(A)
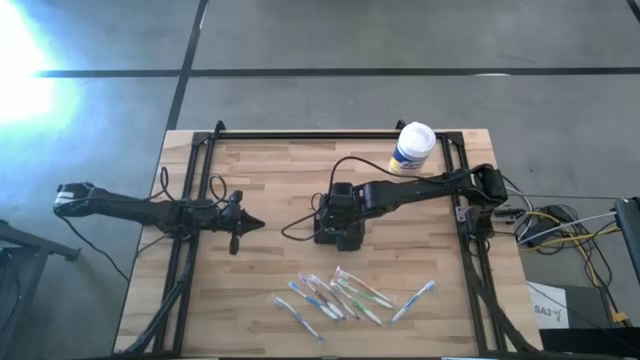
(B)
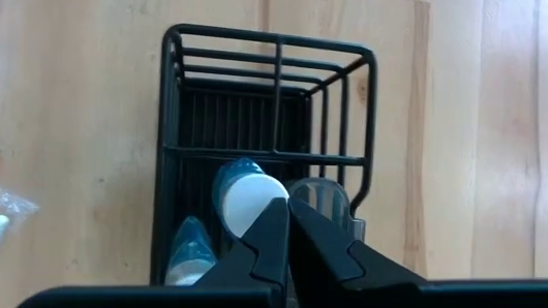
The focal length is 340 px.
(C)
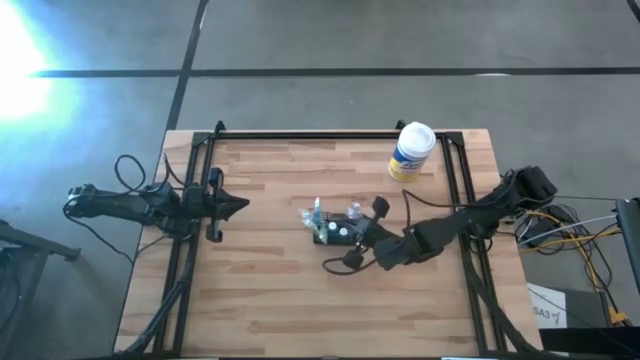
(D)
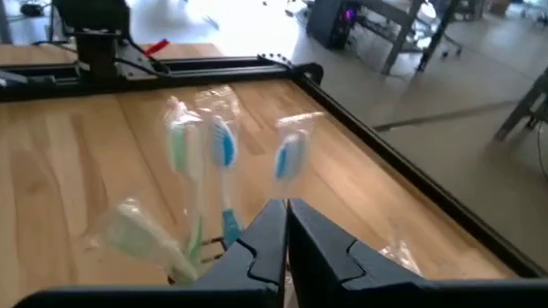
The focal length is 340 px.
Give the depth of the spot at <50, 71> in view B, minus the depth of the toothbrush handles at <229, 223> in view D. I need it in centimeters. -4.1 centimetres
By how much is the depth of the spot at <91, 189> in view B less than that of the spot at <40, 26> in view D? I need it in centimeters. 192.3 centimetres
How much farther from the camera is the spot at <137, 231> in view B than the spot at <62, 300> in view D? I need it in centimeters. 16.3 centimetres
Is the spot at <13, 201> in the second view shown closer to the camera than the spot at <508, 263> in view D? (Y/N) Y
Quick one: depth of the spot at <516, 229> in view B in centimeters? Approx. 25.9 centimetres
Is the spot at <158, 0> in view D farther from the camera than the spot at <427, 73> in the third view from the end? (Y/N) Y
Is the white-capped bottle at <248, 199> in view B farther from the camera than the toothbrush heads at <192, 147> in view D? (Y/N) N
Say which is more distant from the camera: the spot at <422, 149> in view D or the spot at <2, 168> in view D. The spot at <422, 149> in view D
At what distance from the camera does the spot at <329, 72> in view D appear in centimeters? Approx. 287.2 centimetres
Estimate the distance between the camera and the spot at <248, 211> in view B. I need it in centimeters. Approx. 10.5 centimetres
